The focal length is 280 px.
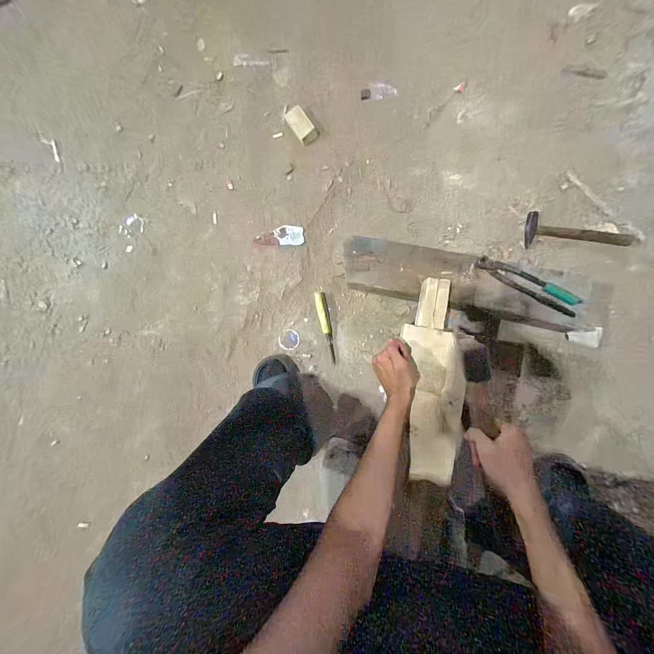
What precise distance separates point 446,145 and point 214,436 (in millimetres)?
858

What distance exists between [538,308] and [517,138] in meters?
0.47

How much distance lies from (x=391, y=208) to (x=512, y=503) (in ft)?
2.20

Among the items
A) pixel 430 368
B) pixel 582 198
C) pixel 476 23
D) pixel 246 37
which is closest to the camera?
pixel 430 368

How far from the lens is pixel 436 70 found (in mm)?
754

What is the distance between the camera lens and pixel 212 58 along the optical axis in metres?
0.86

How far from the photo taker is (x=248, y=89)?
82.5 cm

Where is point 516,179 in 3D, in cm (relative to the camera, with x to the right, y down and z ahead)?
(47.9, -37.3, 71.1)

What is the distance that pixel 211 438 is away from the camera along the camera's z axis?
1.180ft

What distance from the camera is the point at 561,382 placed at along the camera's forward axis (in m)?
0.63

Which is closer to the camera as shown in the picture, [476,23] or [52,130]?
[476,23]

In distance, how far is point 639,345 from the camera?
0.64 m

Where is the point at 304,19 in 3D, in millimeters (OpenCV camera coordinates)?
(-64, -870, 795)

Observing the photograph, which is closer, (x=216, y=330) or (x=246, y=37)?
(x=216, y=330)

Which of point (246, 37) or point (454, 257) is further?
point (246, 37)

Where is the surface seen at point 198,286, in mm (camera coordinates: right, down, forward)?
(-360, -113, 785)

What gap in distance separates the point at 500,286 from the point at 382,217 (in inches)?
13.24

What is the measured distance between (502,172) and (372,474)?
0.78 metres

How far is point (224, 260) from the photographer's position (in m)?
0.78

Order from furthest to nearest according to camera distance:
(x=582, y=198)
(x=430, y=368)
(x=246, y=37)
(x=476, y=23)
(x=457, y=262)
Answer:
(x=246, y=37), (x=476, y=23), (x=582, y=198), (x=457, y=262), (x=430, y=368)

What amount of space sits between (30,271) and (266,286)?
0.74 m

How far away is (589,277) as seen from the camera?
0.67 m

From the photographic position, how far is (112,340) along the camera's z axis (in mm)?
793
